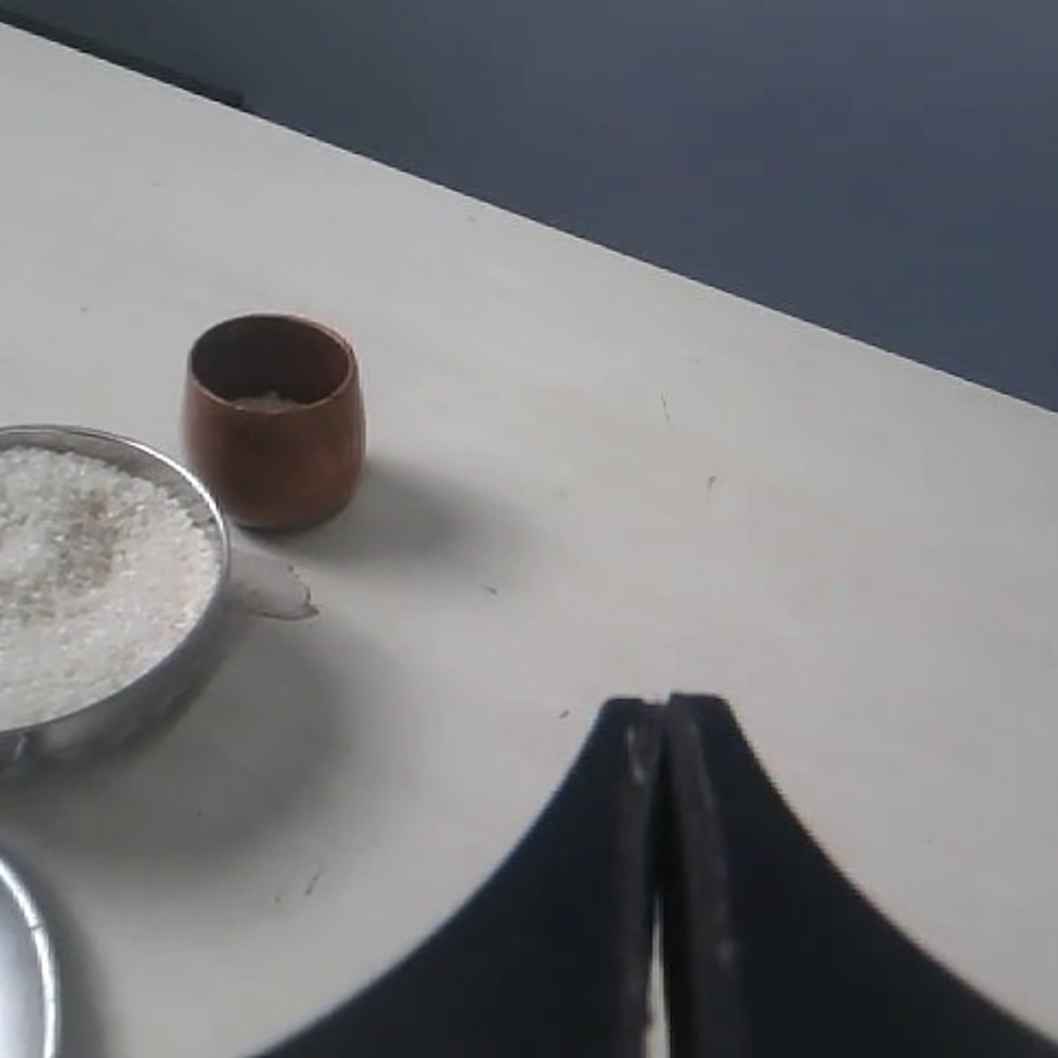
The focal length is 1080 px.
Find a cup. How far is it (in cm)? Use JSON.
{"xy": [283, 439], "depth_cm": 44.1}
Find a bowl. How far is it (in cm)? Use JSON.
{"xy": [144, 704], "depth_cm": 36.6}
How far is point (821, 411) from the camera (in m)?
0.642
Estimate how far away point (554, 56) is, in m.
0.881
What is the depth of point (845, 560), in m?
0.557
